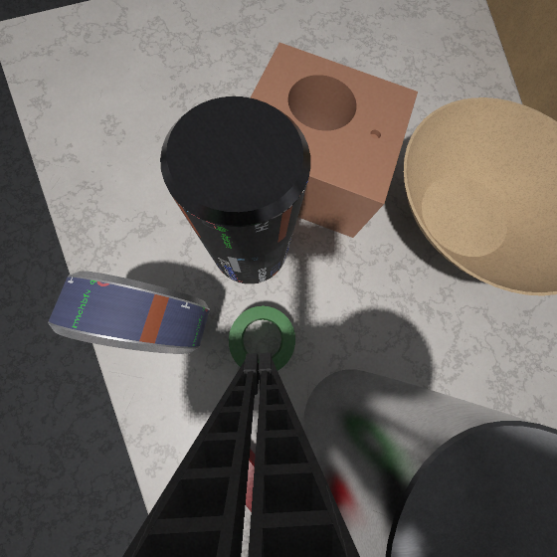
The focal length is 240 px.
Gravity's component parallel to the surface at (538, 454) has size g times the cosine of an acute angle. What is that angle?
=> roughly 0°
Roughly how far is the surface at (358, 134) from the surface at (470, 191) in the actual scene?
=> roughly 14.5 cm
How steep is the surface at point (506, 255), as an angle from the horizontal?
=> roughly 43°
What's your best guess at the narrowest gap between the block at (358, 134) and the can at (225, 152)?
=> roughly 1.5 cm
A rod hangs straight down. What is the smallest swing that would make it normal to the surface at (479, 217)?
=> roughly 0°
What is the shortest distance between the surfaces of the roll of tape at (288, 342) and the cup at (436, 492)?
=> roughly 3.2 cm
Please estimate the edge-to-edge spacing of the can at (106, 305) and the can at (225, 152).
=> roughly 2.7 cm
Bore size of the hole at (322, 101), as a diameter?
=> roughly 5.4 cm
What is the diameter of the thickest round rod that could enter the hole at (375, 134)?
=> roughly 0.8 cm
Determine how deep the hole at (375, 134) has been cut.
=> roughly 0.4 cm
